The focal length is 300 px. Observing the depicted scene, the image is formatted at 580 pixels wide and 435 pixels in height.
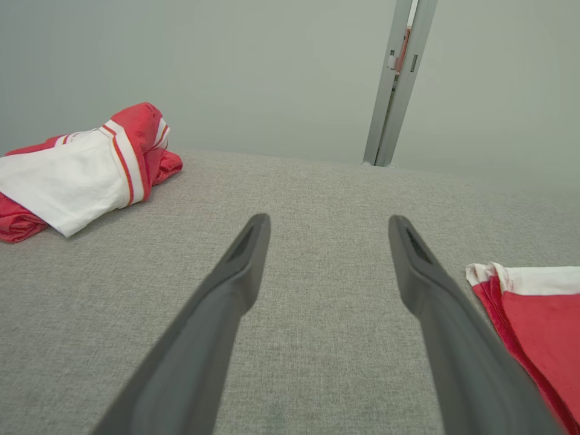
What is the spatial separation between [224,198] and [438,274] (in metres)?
0.268

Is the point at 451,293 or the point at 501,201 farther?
the point at 501,201

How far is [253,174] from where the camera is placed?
370 millimetres

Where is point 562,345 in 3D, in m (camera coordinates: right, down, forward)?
(0.187, 0.089, 0.182)

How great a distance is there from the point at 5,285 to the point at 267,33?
0.579 metres

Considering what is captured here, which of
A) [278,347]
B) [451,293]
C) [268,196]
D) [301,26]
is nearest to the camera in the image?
[451,293]

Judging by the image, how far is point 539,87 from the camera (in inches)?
23.52

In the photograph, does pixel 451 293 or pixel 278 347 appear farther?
pixel 278 347

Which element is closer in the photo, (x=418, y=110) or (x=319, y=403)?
(x=319, y=403)

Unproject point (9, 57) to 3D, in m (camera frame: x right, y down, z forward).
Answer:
(-0.599, -0.343, 0.644)

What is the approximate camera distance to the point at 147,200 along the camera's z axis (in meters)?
0.307

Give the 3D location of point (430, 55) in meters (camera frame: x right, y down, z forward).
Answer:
(0.297, -0.344, 0.584)

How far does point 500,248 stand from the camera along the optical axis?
0.901 ft

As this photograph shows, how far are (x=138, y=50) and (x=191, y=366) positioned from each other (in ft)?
2.420

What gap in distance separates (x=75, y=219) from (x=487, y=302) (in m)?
0.342

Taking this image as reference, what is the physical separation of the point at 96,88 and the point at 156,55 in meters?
0.165

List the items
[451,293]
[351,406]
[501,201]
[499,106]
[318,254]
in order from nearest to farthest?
[451,293]
[351,406]
[318,254]
[501,201]
[499,106]

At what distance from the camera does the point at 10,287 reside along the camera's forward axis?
0.722 ft

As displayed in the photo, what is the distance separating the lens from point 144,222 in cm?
28.1

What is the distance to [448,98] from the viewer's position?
63.0 cm

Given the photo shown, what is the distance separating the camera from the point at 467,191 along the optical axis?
1.236 feet

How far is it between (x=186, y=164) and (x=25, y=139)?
2.118 feet

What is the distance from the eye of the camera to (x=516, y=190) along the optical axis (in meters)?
0.395
